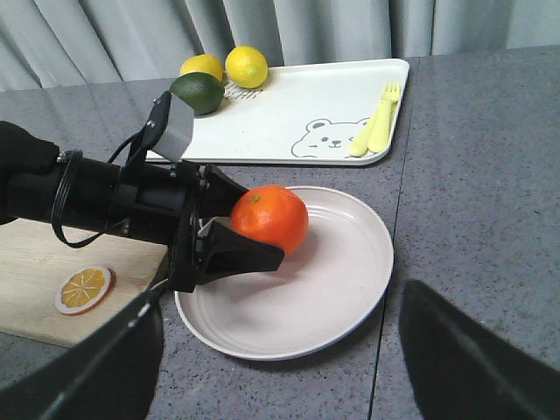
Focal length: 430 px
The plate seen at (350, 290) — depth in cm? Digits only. 36.5
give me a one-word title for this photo gripping
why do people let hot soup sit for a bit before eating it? so it cools down enough not to burn their mouth.
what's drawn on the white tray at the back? a cartoon bear face
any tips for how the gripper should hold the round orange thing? close the fingers gently around its sides so it doesn't get squashed or roll away.
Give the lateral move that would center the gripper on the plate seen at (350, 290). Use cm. right by 5.7
